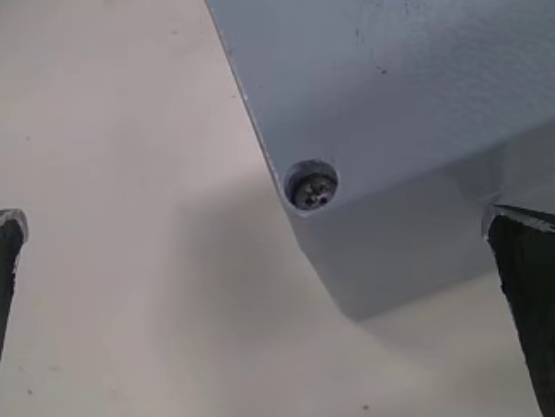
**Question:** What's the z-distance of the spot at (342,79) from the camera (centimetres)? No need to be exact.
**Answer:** The spot at (342,79) sits about 10 centimetres away.

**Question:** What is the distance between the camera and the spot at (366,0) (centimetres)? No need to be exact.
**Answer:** That's 10 centimetres.

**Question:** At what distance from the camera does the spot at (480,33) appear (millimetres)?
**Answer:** About 97 millimetres from the camera.

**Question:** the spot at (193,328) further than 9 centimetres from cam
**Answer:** Yep

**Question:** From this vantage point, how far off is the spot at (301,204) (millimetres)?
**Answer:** 94 millimetres, roughly.

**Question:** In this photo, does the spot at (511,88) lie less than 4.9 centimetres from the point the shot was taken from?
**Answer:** Nope

